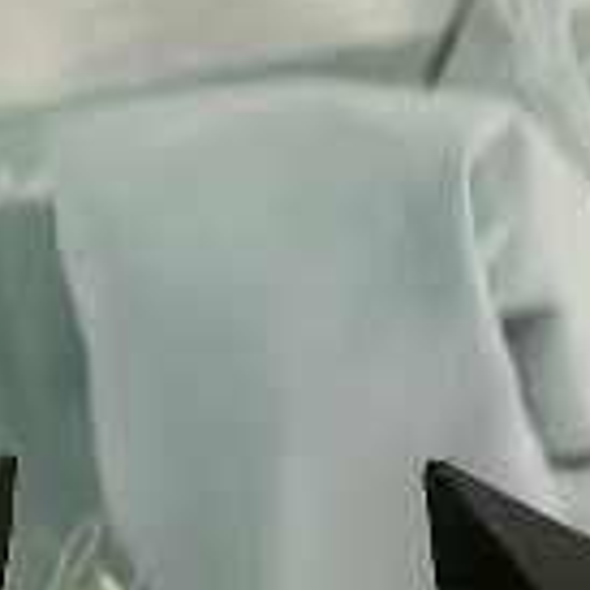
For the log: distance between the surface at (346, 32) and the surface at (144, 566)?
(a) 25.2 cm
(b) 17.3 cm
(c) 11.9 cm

(b)

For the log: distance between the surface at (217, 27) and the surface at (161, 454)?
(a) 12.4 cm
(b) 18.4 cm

(a)

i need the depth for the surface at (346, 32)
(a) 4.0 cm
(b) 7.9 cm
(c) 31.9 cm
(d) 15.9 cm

(c)

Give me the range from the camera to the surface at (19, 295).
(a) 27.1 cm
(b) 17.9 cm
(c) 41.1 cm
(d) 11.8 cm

(a)

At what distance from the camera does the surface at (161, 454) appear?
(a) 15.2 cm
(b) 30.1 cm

(b)

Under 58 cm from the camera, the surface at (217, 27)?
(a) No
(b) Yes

(b)

